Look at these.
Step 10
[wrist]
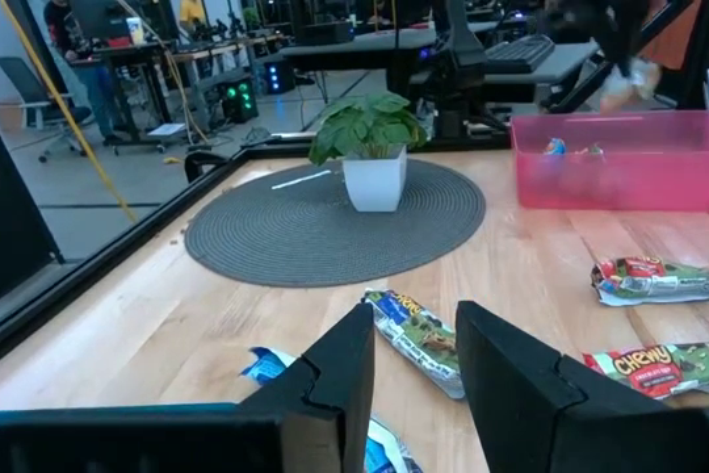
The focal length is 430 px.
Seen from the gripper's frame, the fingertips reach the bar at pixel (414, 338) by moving 1.9 cm right, 11.6 cm down and 17.0 cm forward.
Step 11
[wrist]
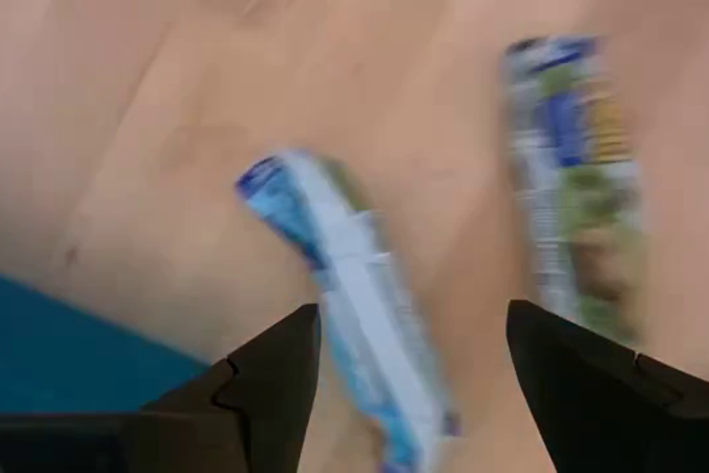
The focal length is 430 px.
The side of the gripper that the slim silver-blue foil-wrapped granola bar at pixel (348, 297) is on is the left.
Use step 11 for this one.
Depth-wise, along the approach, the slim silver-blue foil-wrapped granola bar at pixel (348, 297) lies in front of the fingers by 4.1 cm.
